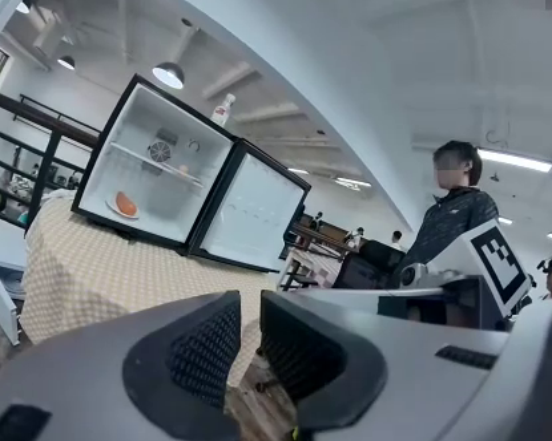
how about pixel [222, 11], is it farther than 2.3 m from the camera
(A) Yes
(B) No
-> (B)
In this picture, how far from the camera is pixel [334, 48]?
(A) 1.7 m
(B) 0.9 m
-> (A)
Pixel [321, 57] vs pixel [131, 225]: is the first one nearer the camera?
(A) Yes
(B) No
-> (B)
